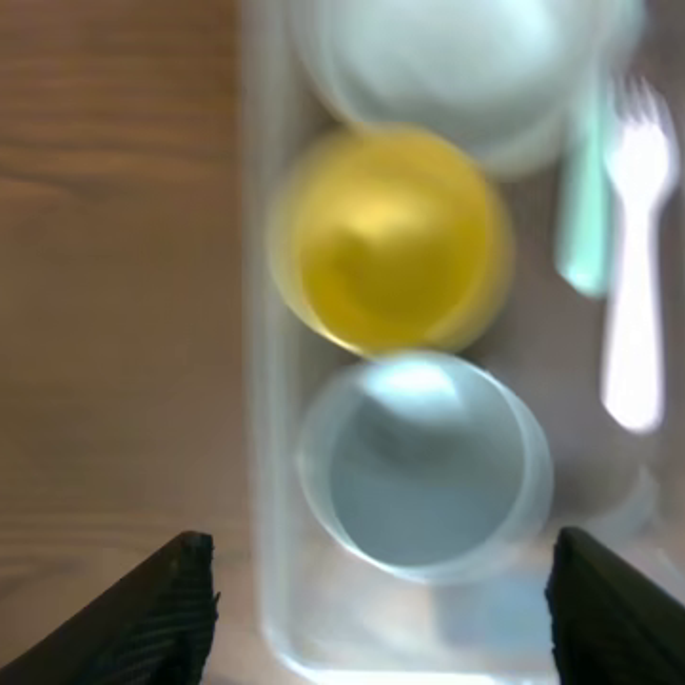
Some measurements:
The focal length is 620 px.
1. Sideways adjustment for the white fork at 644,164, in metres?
right 0.128 m
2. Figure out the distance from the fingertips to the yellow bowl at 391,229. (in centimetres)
~18.9 cm
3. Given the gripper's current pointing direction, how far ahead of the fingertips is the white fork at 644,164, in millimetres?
~222 mm
